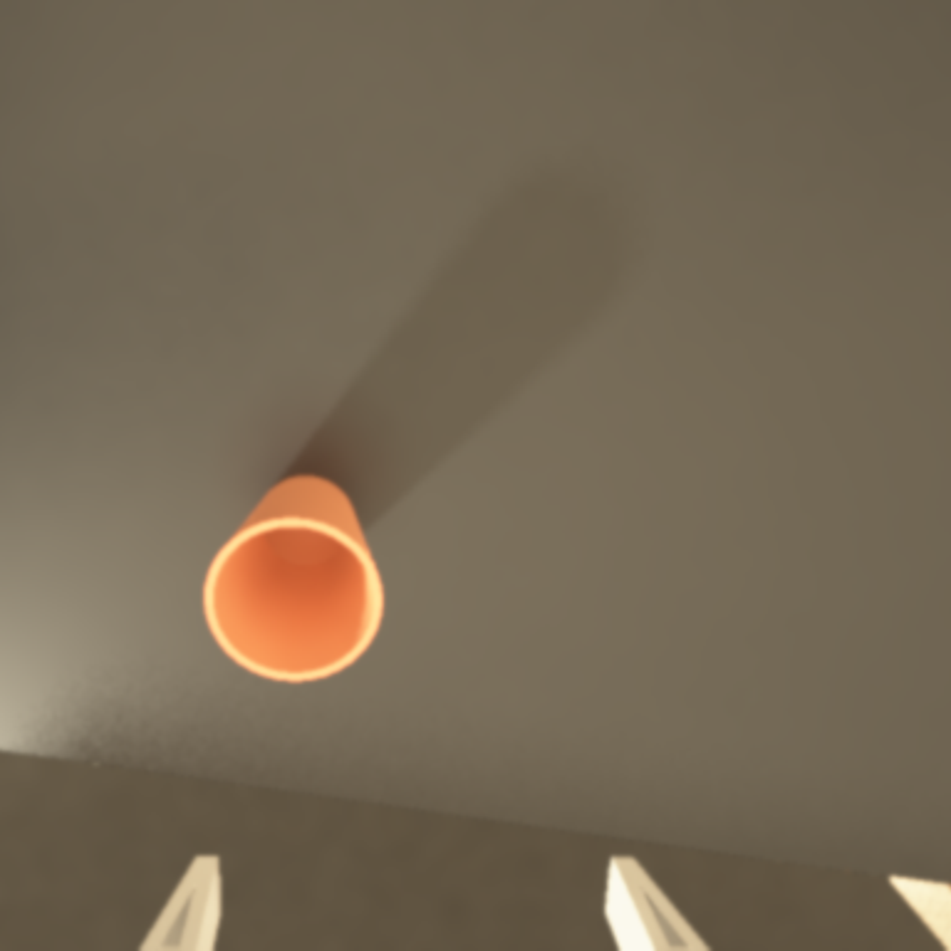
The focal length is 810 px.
Looking at the image, is the cup situated on the gripper's left or right?
A) left
B) right
-> A)
If you want to line up with the spot at column 565, row 117, is it a left or a right move?
A) left
B) right
-> B)
Determine if the spot at column 26, row 134 is positioned left of the end effector.
A) Yes
B) No
-> A)
How much farther forward along the gripper's axis is the cup than the fingertips?
A) 15.9 cm
B) 29.8 cm
C) 55.9 cm
D) 104.7 cm
-> B)
